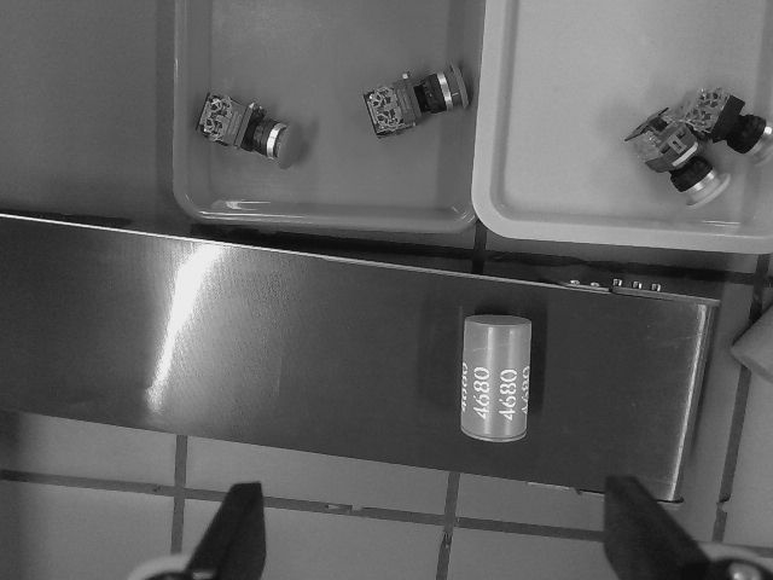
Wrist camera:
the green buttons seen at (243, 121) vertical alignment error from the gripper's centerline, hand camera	0.158 m up.
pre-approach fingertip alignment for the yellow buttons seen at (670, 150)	0.202 m right and 0.134 m up.
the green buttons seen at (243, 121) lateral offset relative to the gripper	0.127 m left.
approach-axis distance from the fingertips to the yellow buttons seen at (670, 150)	0.284 m.
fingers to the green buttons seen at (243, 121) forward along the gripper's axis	0.300 m.
